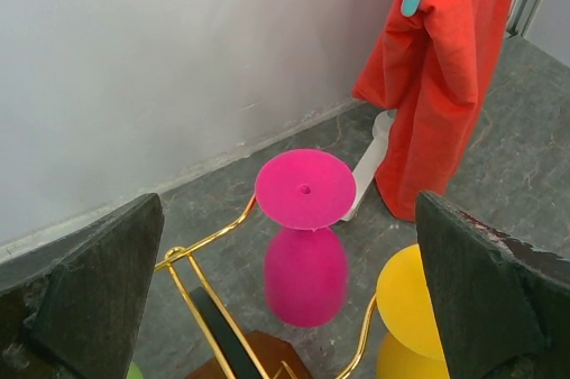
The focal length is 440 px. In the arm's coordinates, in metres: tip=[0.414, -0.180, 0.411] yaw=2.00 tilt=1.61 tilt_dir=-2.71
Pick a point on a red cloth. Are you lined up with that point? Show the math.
Red cloth: at (429, 70)
Where the gripper would land if it went straight down: below the image
Error right in the image ≈ 0.121 m
Error up in the image ≈ 0.227 m
Image right, in the arm's axes = (cos(yaw), sin(yaw)) = (cos(2.00), sin(2.00)) = (-0.416, 0.909)
Image up, in the arm's axes = (-sin(yaw), cos(yaw)) = (-0.909, -0.416)
Move = error right × image right + error up × image up = 0.121 × (-0.416, 0.909) + 0.227 × (-0.909, -0.416) = (-0.257, 0.016) m
New position = tip + move = (0.414, -0.180) + (-0.257, 0.016) = (0.157, -0.164) m
Distance to move = √((-0.257)² + 0.016²) = 0.257 m
Lined up (within 0.02 m)? 0.257 ≥ 0.02, so no
